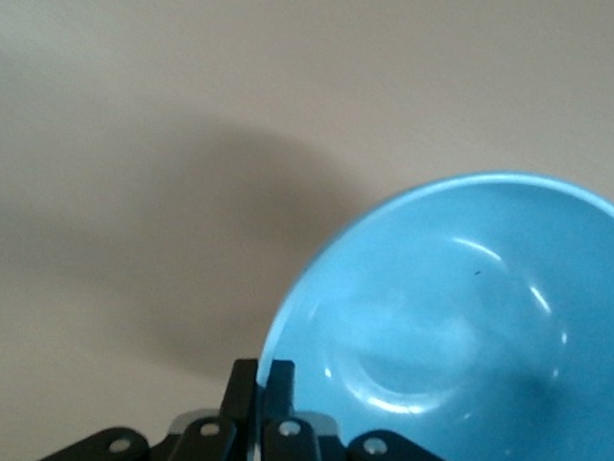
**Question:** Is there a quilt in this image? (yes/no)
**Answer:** No.

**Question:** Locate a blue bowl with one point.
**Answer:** (505, 343)

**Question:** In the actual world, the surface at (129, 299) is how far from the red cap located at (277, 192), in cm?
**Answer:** No red cap in view.

